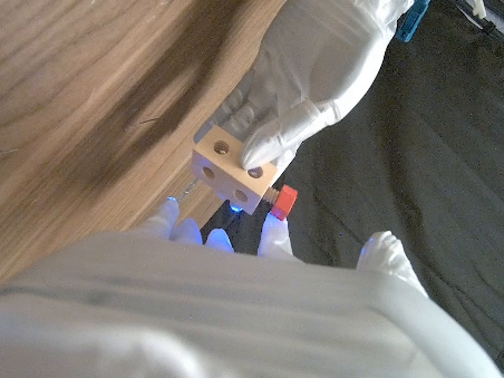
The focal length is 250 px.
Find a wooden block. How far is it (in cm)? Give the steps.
Position in the image: (250, 185)
Edges: (197, 145), (263, 192)
Apparent span = sqrt((263 - 197)**2 + (192 - 145)**2) = 81 px
True span ~ 6.0 cm
Distance = focal length * true span / apparent span = 250 * 6.0 / 81 = 18.5 cm
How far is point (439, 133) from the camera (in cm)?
74.8
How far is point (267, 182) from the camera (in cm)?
19.7
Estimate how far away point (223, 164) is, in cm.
18.6
